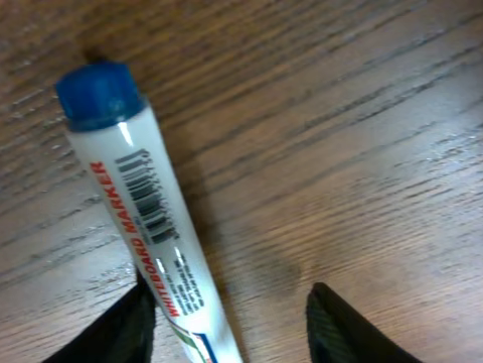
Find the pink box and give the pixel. I can't answer that: there isn't a pink box in the photo.
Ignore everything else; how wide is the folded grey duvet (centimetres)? I can't tell, because I don't see any folded grey duvet.
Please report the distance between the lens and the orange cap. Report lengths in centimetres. I don't see an orange cap.
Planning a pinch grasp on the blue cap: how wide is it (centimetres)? 1.3 centimeters
